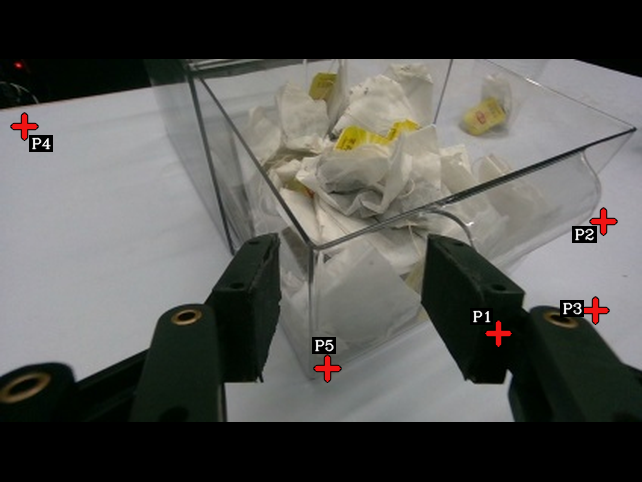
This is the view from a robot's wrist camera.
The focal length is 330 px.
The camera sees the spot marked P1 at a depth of 7.0 cm.
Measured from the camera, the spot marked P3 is 18.9 cm away.
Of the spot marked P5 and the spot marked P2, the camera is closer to the spot marked P5.
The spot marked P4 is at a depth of 32.3 cm.
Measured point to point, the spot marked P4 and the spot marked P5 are 38.2 cm apart.
